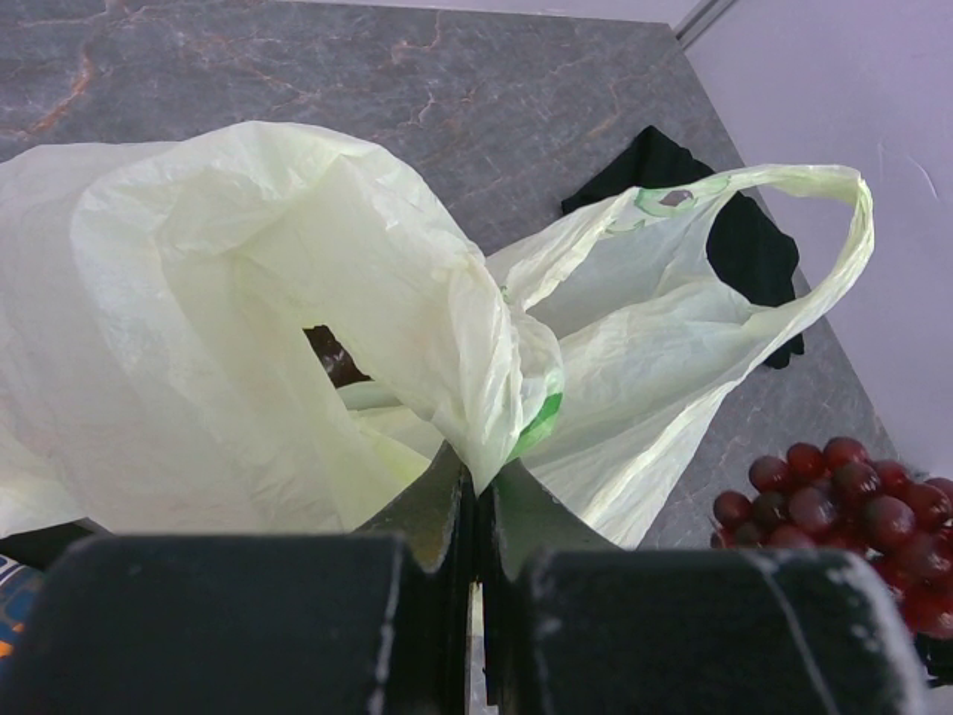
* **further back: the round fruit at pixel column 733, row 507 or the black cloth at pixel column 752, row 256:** black cloth
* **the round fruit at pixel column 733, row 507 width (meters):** 0.02
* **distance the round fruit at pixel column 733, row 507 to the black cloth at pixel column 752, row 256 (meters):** 0.50
